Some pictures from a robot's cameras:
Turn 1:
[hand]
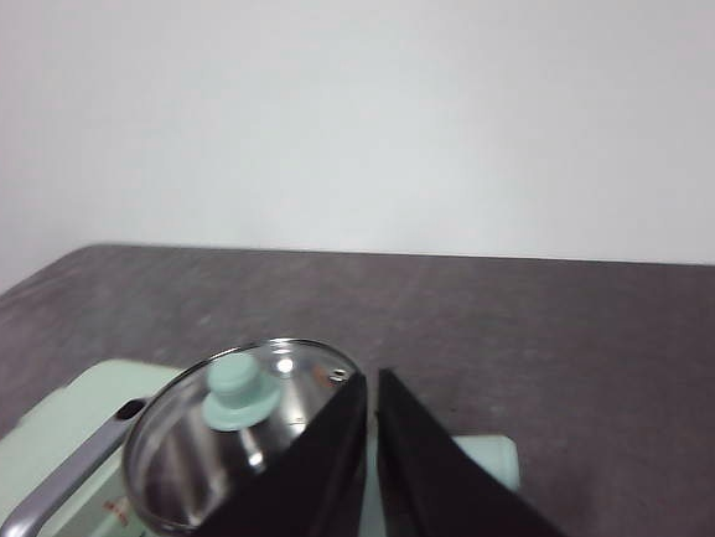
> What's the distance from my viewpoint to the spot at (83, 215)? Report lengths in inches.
42.4 inches
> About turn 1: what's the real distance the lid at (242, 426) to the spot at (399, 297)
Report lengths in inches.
16.3 inches
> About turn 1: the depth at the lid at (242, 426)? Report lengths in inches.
13.2 inches
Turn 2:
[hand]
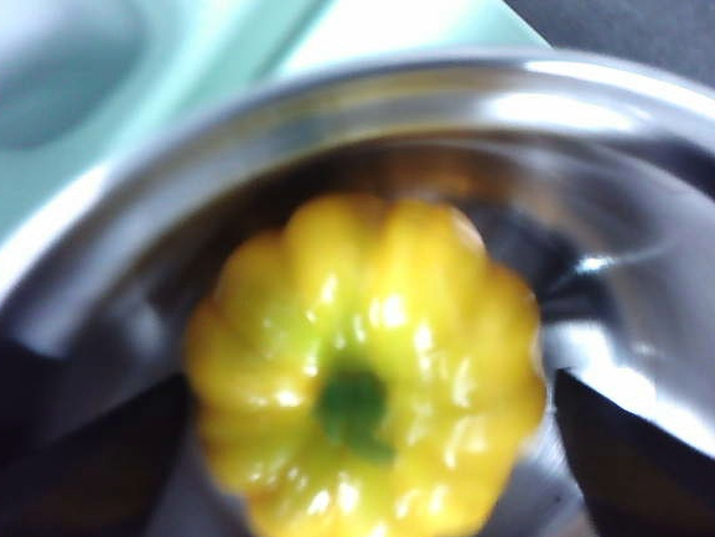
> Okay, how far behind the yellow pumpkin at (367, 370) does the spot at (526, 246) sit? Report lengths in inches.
2.3 inches
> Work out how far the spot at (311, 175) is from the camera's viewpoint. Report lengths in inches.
4.7 inches
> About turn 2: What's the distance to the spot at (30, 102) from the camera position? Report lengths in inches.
3.9 inches
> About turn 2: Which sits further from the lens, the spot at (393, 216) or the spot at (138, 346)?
The spot at (138, 346)
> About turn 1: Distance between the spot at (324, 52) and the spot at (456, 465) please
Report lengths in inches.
28.2 inches
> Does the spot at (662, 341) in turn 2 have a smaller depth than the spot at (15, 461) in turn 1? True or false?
True
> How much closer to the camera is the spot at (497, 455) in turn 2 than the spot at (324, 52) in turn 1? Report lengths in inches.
24.8 inches
